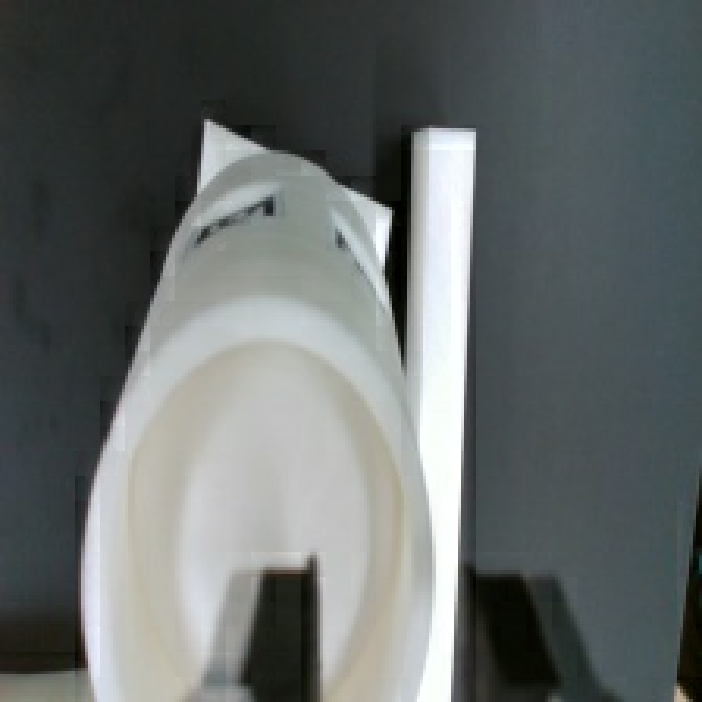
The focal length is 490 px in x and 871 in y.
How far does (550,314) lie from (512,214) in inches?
1.43

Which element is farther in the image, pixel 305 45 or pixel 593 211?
pixel 593 211

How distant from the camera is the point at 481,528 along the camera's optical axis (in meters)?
0.262

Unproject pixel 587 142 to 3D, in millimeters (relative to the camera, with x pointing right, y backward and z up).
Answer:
(115, -247, 57)

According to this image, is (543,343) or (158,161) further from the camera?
(543,343)

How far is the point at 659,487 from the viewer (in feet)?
0.900

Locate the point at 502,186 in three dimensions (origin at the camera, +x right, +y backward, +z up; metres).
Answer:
(0.072, -0.244, 0.044)

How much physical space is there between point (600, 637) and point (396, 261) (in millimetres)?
170

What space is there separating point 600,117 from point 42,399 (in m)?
0.275

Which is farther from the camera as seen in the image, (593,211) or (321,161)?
(593,211)

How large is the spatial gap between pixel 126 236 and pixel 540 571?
0.754 ft

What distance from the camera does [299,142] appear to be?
22.8cm

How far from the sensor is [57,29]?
211 mm

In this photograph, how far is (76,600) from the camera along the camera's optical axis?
0.238 meters

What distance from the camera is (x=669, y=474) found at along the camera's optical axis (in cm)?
27.4

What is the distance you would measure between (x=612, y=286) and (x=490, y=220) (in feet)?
0.229

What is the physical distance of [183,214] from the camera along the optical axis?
0.225 meters

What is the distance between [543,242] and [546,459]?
65mm

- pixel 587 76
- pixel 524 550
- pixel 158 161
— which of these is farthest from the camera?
pixel 524 550

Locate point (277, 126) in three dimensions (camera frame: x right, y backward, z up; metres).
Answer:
(-0.036, -0.226, 0.056)

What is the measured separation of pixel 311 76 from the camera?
22.6 centimetres

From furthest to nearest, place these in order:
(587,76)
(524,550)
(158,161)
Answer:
(524,550), (587,76), (158,161)

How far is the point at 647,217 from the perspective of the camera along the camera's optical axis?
255 mm
